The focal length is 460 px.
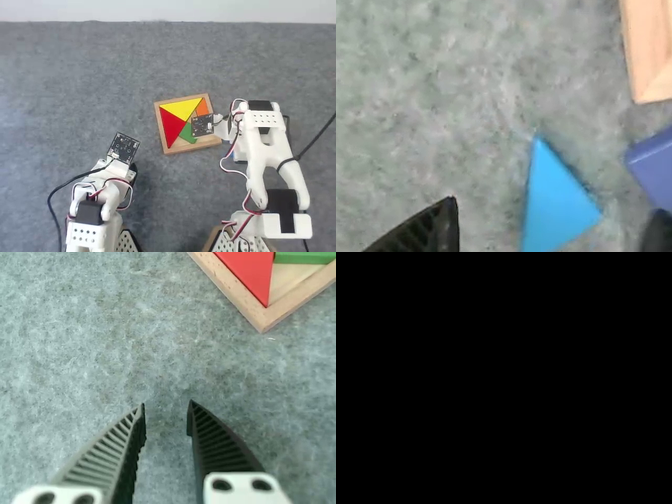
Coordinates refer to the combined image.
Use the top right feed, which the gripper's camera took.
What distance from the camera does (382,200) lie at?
0.160 meters

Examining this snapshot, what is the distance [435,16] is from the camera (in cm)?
13.2

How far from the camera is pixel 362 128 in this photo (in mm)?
148

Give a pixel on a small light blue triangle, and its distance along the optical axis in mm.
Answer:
(555, 203), 149 mm

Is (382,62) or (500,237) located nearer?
(382,62)

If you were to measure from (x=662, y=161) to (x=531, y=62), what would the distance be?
0.050 metres

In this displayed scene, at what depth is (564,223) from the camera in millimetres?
152

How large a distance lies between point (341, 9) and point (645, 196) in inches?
4.47

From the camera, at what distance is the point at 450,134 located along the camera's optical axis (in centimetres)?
14.8

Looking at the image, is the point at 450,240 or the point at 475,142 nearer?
the point at 450,240

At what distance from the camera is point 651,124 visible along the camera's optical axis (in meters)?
0.145

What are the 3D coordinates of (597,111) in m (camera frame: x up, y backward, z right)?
(0.004, -0.144, 0.029)

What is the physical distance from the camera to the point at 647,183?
0.146 metres

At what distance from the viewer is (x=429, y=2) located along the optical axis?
0.426 feet

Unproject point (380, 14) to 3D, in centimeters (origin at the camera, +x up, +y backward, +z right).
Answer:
(3.2, -13.2, -3.6)

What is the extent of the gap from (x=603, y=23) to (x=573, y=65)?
1.4 centimetres

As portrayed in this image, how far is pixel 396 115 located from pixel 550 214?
60 mm

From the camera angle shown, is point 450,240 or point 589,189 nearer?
point 450,240
